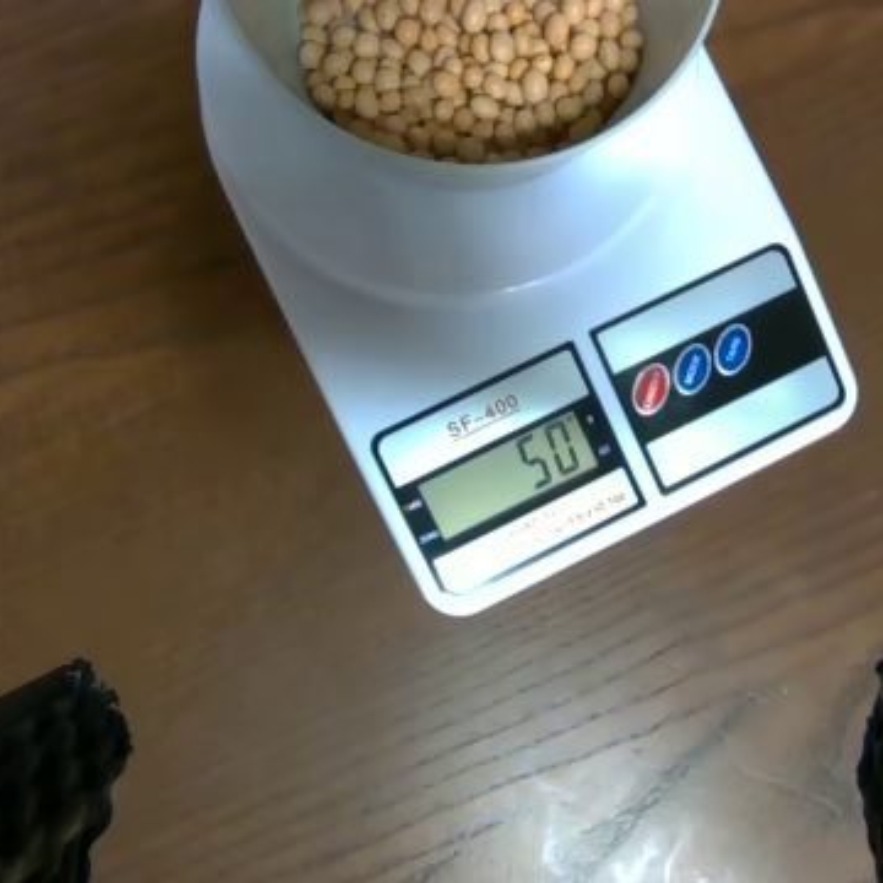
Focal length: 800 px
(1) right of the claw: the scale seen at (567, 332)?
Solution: yep
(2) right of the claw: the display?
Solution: yep
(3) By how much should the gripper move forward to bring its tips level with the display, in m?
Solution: ~0.143 metres
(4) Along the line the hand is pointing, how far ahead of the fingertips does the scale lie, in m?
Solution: ~0.159 metres
